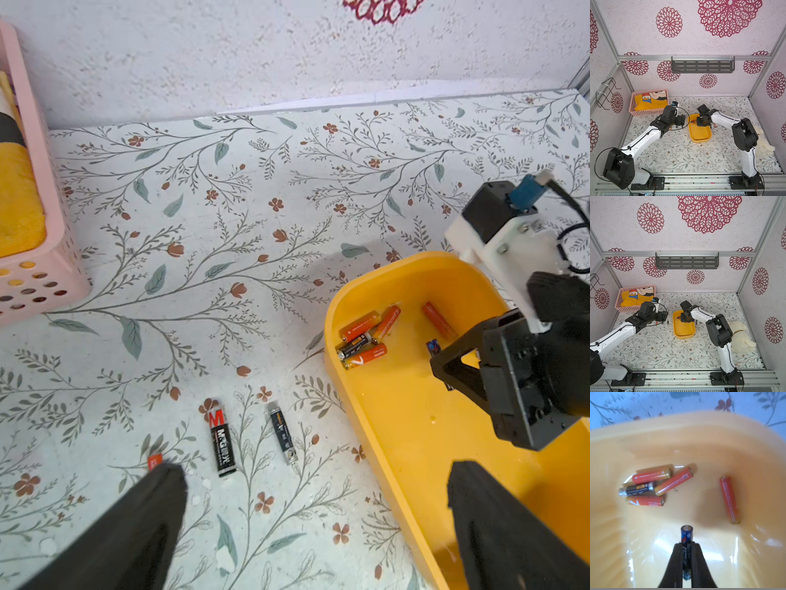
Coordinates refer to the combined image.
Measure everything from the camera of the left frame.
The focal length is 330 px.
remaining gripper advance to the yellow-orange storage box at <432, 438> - 5.5 inches
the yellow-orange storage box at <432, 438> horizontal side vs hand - right
